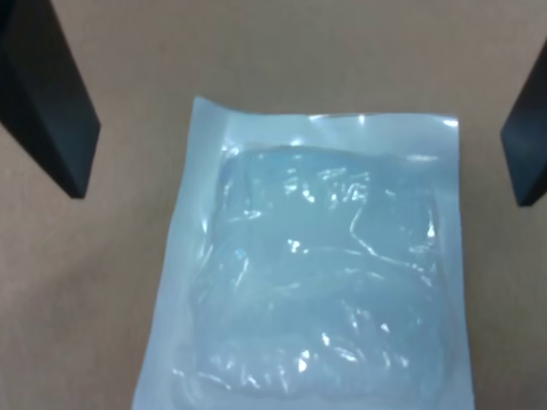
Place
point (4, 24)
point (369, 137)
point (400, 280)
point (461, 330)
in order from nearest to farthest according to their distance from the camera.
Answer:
point (4, 24) → point (400, 280) → point (461, 330) → point (369, 137)

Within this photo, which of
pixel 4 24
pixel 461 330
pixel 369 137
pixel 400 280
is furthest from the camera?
pixel 369 137

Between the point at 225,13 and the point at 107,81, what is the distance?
4.0 cm

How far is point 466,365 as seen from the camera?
132 millimetres

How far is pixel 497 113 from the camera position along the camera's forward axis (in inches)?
6.37

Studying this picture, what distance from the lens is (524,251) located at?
14.5cm

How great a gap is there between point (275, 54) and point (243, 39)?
0.011 m

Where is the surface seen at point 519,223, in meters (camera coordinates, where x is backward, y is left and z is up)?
(-0.148, -0.061, -0.005)

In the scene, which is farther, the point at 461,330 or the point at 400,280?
the point at 461,330

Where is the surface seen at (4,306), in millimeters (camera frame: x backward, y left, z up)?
(-139, 62, -23)

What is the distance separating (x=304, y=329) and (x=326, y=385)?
1.1cm

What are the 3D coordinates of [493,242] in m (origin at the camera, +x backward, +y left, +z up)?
(-0.146, -0.054, -0.009)

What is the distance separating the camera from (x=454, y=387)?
0.130m

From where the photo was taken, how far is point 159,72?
6.57 inches

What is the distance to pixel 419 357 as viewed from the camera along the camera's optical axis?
0.361 ft

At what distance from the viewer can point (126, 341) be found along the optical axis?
135 millimetres

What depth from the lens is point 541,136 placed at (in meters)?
0.103

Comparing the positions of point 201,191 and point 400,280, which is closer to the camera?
point 400,280

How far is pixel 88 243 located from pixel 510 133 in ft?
0.323

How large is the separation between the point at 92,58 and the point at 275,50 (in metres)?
0.052

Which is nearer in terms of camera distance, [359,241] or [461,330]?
[359,241]

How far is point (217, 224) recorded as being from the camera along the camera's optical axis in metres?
0.120
